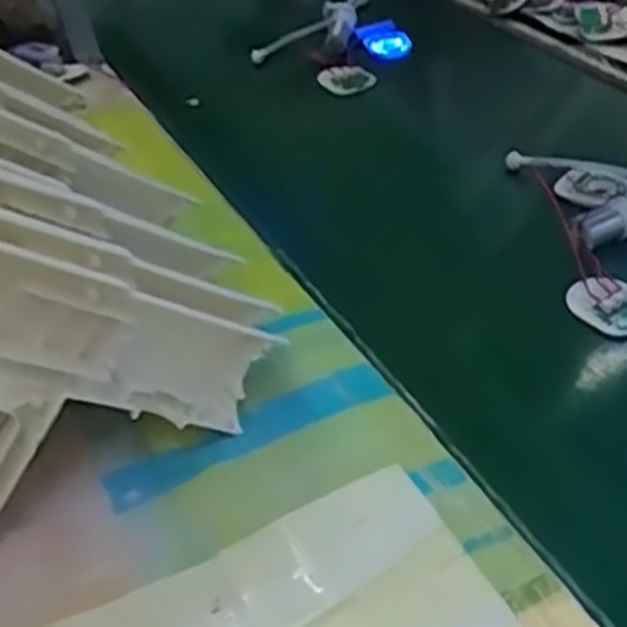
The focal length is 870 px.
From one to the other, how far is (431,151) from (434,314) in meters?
0.384

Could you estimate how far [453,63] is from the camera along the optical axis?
43.69 inches

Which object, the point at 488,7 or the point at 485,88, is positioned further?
the point at 485,88

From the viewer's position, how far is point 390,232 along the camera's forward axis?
140.1cm

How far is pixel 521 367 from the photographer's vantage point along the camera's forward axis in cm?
167.8

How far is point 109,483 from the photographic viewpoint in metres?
0.480

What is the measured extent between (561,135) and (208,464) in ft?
3.165

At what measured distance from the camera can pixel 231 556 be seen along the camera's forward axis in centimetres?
42.9

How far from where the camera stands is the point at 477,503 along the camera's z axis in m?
0.435

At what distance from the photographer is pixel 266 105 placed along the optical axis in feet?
3.345

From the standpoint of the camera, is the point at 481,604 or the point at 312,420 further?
the point at 312,420

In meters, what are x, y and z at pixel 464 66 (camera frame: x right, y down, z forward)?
(0.194, -0.315, 1.125)

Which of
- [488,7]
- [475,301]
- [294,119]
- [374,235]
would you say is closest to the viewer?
[488,7]

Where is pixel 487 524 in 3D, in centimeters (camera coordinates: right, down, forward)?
(8.7, 10.5, 42.3)

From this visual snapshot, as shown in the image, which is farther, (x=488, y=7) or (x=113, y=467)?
(x=488, y=7)

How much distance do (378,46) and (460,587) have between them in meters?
0.640

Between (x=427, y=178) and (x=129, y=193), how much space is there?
2.581 ft

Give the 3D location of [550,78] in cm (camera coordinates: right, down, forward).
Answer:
(32.1, -31.8, 118.1)

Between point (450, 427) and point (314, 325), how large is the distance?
1.154 m

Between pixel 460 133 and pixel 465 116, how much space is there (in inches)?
1.33

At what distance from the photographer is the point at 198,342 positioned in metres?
0.467

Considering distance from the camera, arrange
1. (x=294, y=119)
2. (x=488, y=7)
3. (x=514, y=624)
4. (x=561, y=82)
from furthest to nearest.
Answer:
(x=561, y=82) > (x=294, y=119) > (x=488, y=7) > (x=514, y=624)

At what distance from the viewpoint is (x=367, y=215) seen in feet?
4.416
